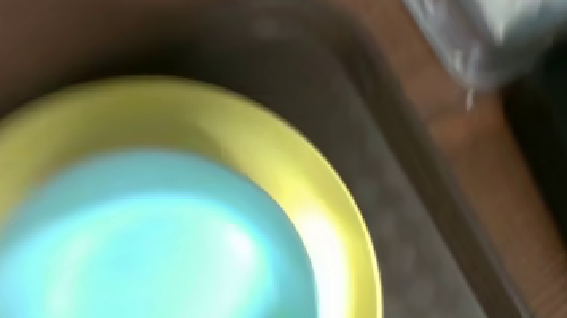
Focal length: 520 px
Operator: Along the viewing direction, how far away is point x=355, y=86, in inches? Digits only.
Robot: 9.8
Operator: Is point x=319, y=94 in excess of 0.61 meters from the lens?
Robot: no
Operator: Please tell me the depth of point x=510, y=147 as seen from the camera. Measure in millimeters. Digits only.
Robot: 251
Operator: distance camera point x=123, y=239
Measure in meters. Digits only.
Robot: 0.218
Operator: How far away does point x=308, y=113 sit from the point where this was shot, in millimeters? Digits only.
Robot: 244
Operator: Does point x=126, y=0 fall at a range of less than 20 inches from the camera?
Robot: yes
